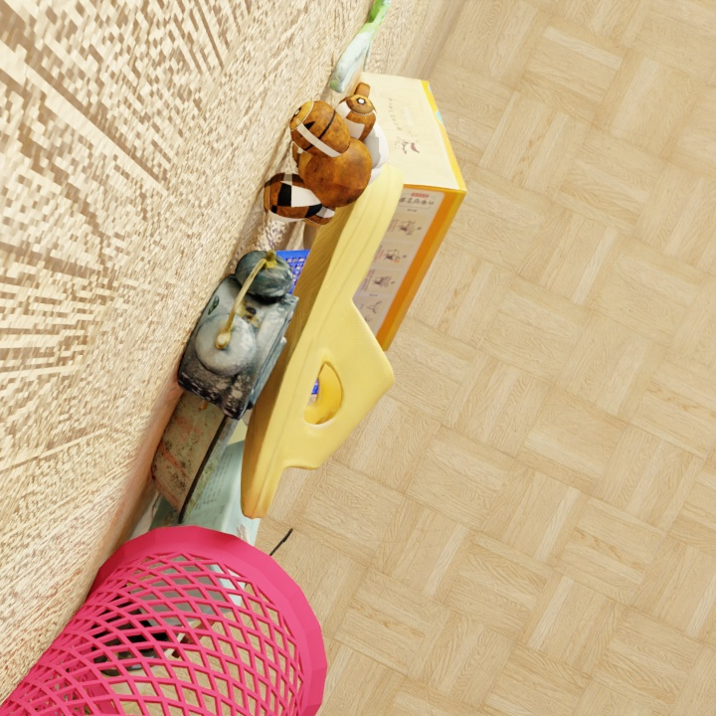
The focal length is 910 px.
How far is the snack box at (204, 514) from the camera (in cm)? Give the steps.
Edge pixels: (235, 440), (235, 605)
True size parallel to the image plane ≈ 13.6 cm
Size in pixels = 605 - 440 = 165 px
Distance from the camera = focal length · true size / size in pixels = 910 · 13.6 / 165 = 75.0 cm
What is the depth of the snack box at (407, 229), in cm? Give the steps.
Edge pixels: (393, 76), (386, 350)
True size parallel to the image plane ≈ 23.8 cm
Size in pixels = √((393 - 386)² + (350 - 76)²) = 274 px
Distance from the camera = focal length · true size / size in pixels = 910 · 23.8 / 274 = 79.0 cm
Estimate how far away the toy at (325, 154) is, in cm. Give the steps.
Edge pixels: (362, 82), (307, 221)
True size parallel to the image plane ≈ 9.5 cm
Size in pixels = √((362 - 307)² + (221 - 82)²) = 149 px
Distance from the camera = focal length · true size / size in pixels = 910 · 9.5 / 149 = 58.0 cm
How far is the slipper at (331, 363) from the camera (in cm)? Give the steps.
Edge pixels: (385, 166), (264, 516)
True size parallel to the image plane ≈ 26.1 cm
Size in pixels = √((385 - 264)² + (516 - 166)²) = 370 px
Distance from the camera = focal length · true size / size in pixels = 910 · 26.1 / 370 = 64.2 cm
